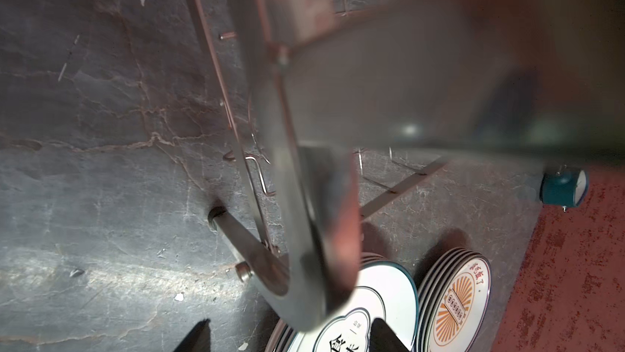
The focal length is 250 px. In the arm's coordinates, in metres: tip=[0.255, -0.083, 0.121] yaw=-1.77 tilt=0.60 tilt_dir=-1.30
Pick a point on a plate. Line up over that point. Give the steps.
Plate: at (462, 300)
Where the gripper would land: (208, 234)
Error right in the image ≈ 0.377 m
Error up in the image ≈ -0.171 m
Image right, in the arm's axes = (cos(yaw), sin(yaw)) = (cos(-1.77), sin(-1.77)) = (-0.198, -0.980)
Image up, in the arm's axes = (-sin(yaw), cos(yaw)) = (0.980, -0.198)
Move = error right × image right + error up × image up = 0.377 × (-0.198, -0.980) + (-0.171) × (0.980, -0.198) = (-0.242, -0.336) m
Goal = tip + move = (0.255, -0.083) + (-0.242, -0.336) = (0.013, -0.419) m
Distance to move = √((-0.242)² + (-0.336)²) = 0.414 m
Lined up before the move (within 0.02 m)? 0.414 ≥ 0.02, so no
